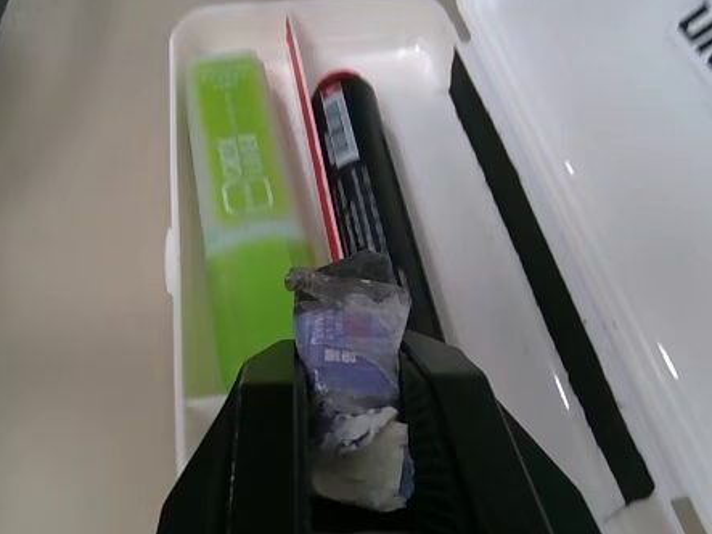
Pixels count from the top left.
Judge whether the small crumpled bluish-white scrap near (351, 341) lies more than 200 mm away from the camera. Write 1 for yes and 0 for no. 0
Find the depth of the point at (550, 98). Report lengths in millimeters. 182 mm
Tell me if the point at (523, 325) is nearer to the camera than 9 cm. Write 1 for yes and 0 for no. 0
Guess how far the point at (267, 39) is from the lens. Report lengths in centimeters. 21.3 cm
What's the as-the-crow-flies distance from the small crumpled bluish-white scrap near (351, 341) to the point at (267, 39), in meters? 0.156 m
